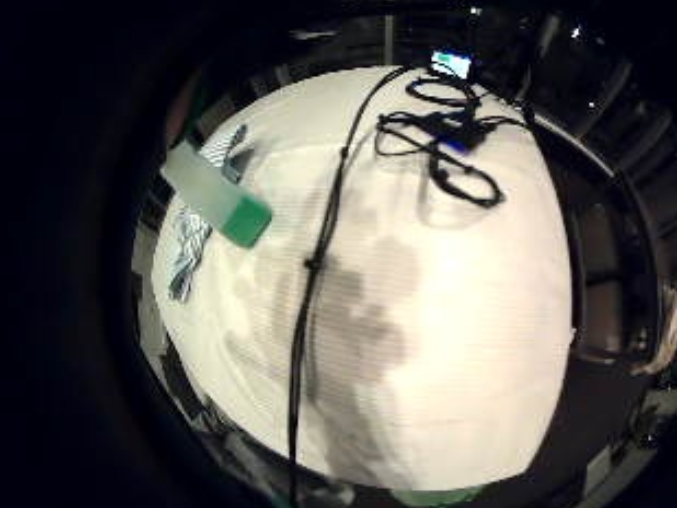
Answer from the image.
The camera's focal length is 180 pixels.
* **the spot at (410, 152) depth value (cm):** 18
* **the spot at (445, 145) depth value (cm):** 17
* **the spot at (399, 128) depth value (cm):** 20
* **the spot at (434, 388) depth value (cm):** 10
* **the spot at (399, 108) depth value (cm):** 22
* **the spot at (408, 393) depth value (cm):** 11
